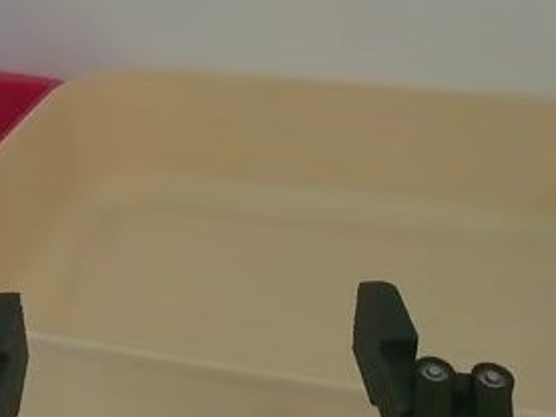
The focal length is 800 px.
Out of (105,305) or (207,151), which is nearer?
(105,305)

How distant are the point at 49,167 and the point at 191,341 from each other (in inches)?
5.05

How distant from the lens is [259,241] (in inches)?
17.93

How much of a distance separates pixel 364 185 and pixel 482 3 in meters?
0.124

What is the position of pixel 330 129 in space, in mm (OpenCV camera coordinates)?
(29, -47, 475)

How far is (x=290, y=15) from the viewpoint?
0.454 m

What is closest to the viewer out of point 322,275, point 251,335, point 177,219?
point 251,335

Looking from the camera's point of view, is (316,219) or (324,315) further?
(316,219)

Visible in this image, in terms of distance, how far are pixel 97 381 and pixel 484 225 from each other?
0.959ft

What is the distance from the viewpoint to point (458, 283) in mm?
439

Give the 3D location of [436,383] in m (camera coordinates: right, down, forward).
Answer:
(0.028, 0.031, 0.152)

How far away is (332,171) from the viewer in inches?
19.19

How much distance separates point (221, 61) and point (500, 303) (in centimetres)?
20.2

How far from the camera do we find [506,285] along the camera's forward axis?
441mm

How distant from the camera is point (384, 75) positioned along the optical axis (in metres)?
0.468

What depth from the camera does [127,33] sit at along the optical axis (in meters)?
0.464

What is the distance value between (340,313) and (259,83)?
0.471 feet

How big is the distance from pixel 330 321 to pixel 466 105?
0.153 m

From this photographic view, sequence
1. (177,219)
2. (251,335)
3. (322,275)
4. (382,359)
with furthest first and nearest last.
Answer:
1. (177,219)
2. (322,275)
3. (251,335)
4. (382,359)

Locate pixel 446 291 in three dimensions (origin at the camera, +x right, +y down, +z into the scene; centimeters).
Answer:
(8.5, 4.2, 43.1)

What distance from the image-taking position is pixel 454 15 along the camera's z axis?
0.450 meters

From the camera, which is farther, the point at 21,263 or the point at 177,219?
the point at 177,219

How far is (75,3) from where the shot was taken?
1.498ft
